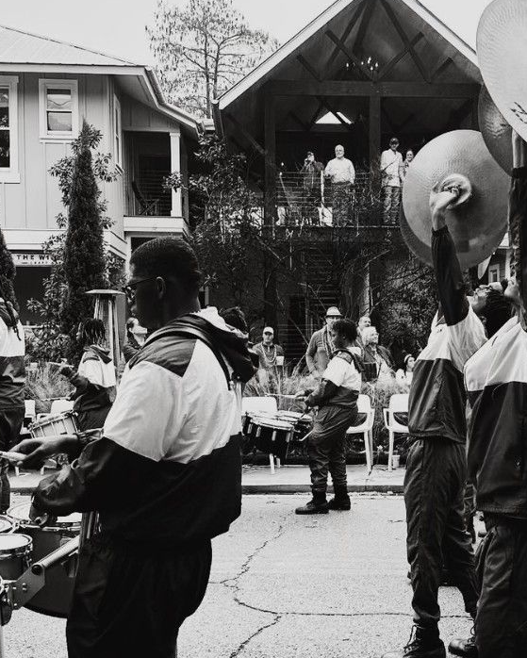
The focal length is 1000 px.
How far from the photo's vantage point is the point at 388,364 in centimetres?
1620

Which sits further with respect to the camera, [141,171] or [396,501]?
[141,171]

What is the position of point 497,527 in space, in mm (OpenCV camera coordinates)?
(738, 628, 3098)

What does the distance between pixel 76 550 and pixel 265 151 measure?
17.4 meters

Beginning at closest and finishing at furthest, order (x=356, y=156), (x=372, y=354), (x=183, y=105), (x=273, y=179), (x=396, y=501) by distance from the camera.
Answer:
(x=396, y=501) < (x=372, y=354) < (x=273, y=179) < (x=356, y=156) < (x=183, y=105)

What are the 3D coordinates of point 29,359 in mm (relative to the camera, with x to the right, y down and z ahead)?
(-3854, 514, 17033)

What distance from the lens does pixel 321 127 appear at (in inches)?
943

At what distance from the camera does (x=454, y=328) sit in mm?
5199

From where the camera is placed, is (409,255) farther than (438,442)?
Yes

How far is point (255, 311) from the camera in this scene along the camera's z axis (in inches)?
744

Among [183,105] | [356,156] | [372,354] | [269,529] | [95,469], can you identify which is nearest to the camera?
[95,469]

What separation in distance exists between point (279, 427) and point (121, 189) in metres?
13.9

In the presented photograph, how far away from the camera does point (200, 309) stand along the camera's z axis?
3.40 meters

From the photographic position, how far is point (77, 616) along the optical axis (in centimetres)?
296

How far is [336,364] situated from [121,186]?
15.2 m

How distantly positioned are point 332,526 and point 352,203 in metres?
9.56

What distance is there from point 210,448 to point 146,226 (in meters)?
21.5

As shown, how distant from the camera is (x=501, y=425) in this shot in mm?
3117

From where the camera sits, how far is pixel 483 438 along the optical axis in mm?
3201

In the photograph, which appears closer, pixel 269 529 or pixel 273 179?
pixel 269 529

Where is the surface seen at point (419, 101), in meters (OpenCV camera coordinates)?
(3.44, -5.04, 22.04)

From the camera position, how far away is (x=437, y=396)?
5357 mm

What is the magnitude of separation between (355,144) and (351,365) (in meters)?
15.0
